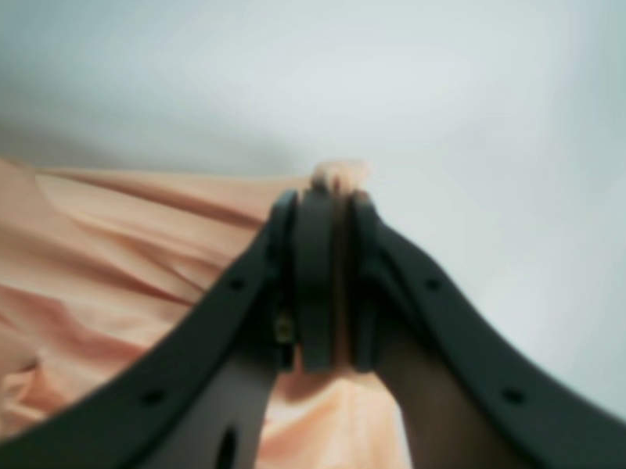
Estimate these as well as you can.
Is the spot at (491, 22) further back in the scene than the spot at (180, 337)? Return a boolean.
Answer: True
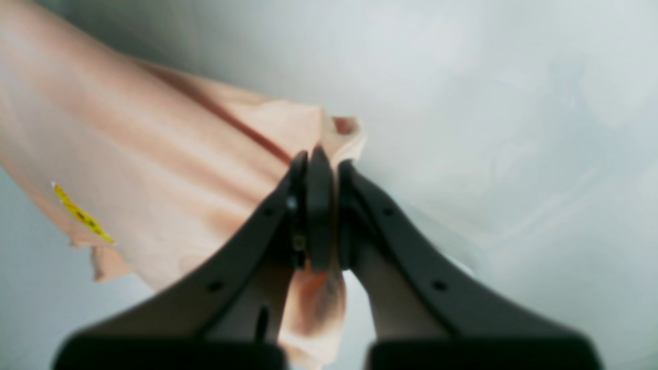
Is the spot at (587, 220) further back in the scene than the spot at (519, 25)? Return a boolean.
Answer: True
